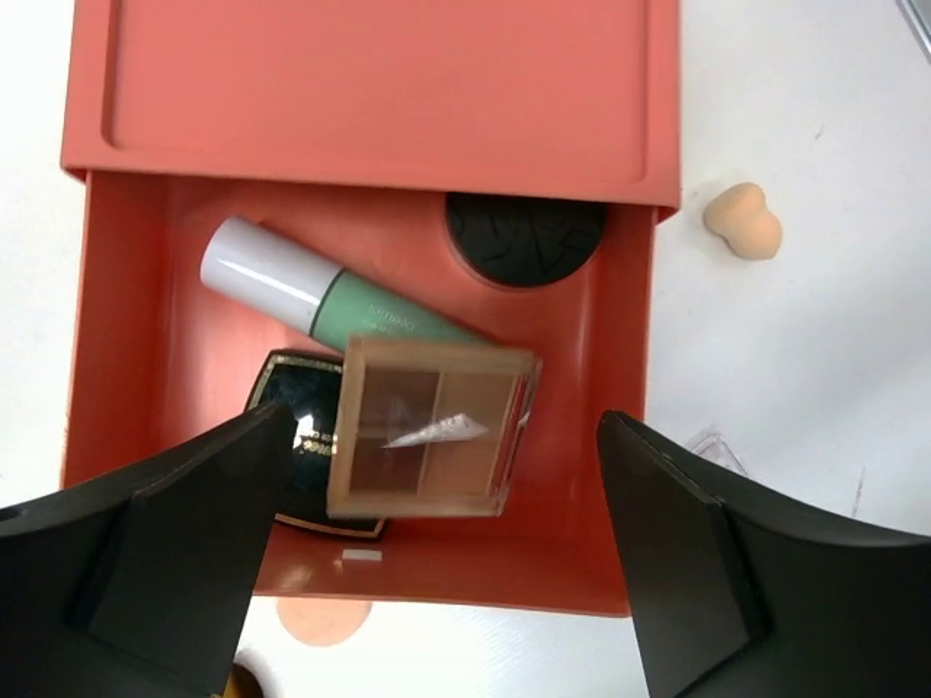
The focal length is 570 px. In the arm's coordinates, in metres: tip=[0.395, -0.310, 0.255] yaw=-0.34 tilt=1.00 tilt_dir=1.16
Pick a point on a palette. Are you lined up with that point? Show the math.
Palette: pixel (431, 420)
Where the gripper would land if lowered vertically: (432, 417)
Offset right in the image: about -0.001 m
Offset up in the image: about 0.000 m
Image right, in the arm's axes = (cos(yaw), sin(yaw)) = (cos(-0.34), sin(-0.34)) = (0.943, -0.333)
Image up, in the arm's axes = (-sin(yaw), cos(yaw)) = (0.333, 0.943)
Move = offset right * image right + offset up * image up = -0.001 * (0.943, -0.333) + 0.000 * (0.333, 0.943) = (-0.001, 0.000) m
Goal = tip + move = (0.395, -0.310) + (-0.001, 0.000) = (0.394, -0.310) m
Length of the move = sqrt((-0.001)^2 + 0.000^2) = 0.001 m
Lined up (within 0.02 m)? 0.001 < 0.02, so yes
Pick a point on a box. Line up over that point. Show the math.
Box: pixel (198, 131)
Where the gripper would land if lowered vertically: (432, 417)
Offset right in the image: about -0.070 m
Offset up in the image: about 0.082 m
Image right, in the arm's axes = (cos(yaw), sin(yaw)) = (cos(-0.34), sin(-0.34)) = (0.943, -0.333)
Image up, in the arm's axes = (-sin(yaw), cos(yaw)) = (0.333, 0.943)
Move = offset right * image right + offset up * image up = -0.070 * (0.943, -0.333) + 0.082 * (0.333, 0.943) = (-0.039, 0.101) m
Goal = tip + move = (0.395, -0.310) + (-0.039, 0.101) = (0.356, -0.209) m
Length of the move = sqrt((-0.039)^2 + 0.101^2) = 0.108 m
Lined up before the move (within 0.02 m)? 0.108 >= 0.02, so no
